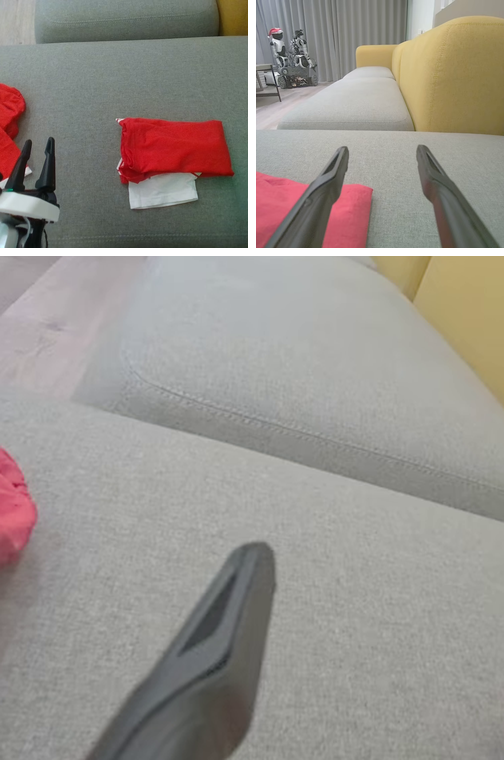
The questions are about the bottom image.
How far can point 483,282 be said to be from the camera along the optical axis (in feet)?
4.038

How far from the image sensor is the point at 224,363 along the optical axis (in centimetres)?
67.6

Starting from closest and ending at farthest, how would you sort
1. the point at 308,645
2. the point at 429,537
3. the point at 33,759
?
the point at 33,759, the point at 308,645, the point at 429,537

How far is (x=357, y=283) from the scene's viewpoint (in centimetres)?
125.9

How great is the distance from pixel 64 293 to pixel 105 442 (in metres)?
1.462

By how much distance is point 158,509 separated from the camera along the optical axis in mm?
368

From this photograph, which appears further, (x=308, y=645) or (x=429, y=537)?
(x=429, y=537)

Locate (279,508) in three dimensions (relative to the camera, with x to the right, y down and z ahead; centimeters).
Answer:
(1.7, 0.0, 40.8)

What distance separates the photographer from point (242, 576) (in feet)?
0.320

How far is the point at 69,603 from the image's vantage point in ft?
0.953

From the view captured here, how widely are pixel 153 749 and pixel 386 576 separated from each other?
30.8cm

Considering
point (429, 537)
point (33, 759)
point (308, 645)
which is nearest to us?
point (33, 759)

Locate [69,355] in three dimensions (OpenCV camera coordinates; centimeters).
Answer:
(-36.4, -31.5, 145.4)

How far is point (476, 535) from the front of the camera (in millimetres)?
464

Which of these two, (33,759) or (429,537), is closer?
(33,759)

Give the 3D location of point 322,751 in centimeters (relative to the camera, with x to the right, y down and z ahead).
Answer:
(2.8, 9.5, 25.5)

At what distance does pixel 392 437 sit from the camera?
67.6cm

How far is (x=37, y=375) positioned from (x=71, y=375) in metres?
0.068

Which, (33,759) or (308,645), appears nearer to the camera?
(33,759)

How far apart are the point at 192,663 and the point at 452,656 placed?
26.6 cm

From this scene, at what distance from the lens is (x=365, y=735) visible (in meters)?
0.265

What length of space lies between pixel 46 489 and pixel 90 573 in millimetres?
70

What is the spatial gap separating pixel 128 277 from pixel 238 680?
2.153 meters
